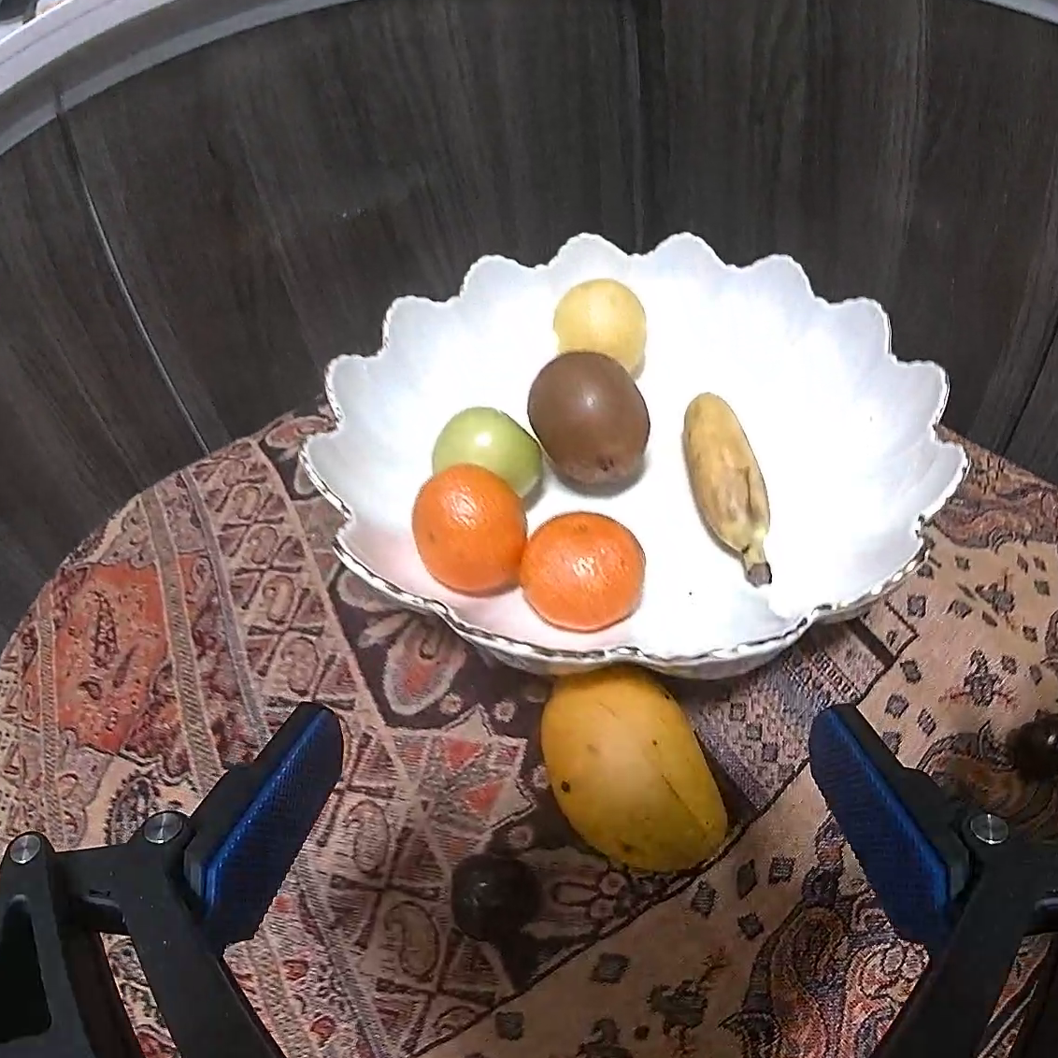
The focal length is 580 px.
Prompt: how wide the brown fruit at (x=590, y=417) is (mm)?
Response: 48 mm

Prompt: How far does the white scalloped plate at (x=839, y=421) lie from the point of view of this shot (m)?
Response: 0.269 m

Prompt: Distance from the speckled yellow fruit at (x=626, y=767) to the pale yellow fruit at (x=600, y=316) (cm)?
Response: 22.8 cm

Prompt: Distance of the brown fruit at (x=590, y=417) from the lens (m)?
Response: 0.237 m

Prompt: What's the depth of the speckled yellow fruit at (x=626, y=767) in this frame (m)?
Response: 0.162 m

